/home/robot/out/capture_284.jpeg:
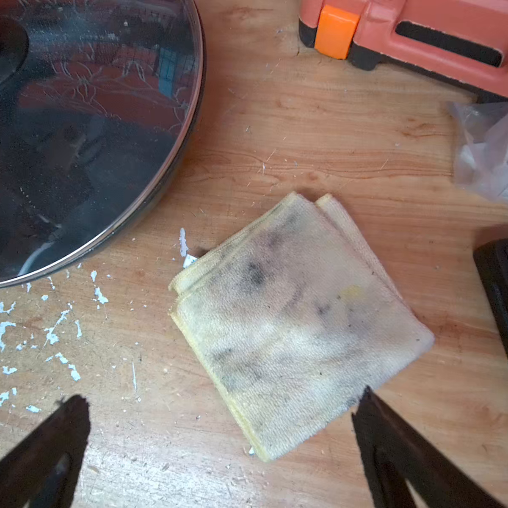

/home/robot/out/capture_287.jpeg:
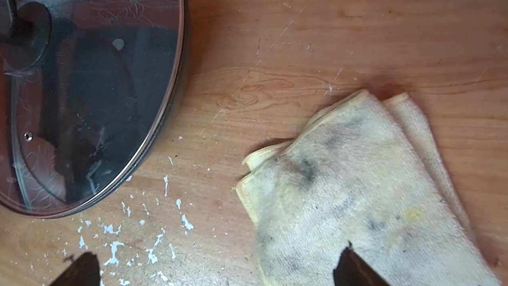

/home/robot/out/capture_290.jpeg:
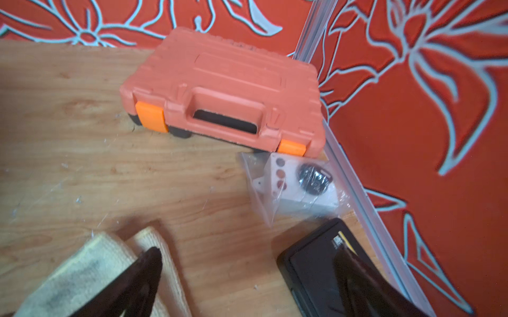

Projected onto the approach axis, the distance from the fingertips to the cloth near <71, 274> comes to 2.3 centimetres.
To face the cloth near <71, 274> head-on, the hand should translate 14.2 centimetres left and 5.5 centimetres down.
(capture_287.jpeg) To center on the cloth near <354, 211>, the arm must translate right.
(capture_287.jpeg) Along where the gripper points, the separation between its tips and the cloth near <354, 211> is 10.1 centimetres.
